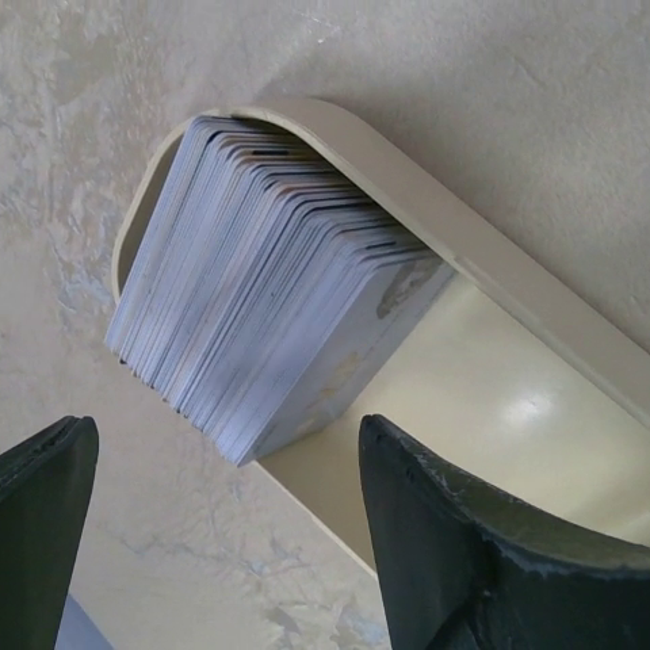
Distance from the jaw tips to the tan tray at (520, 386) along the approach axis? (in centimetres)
3.0
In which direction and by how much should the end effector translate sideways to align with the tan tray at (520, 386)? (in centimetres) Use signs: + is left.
-9.2
